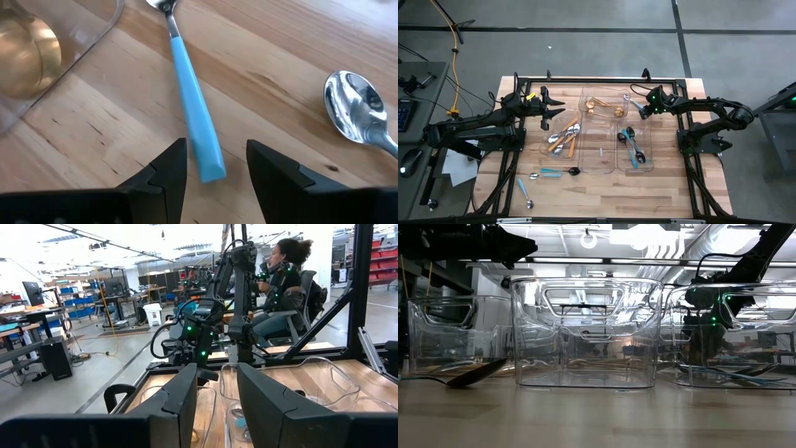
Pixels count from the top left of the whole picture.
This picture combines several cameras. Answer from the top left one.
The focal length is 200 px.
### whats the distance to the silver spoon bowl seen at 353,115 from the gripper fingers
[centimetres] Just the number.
7.2

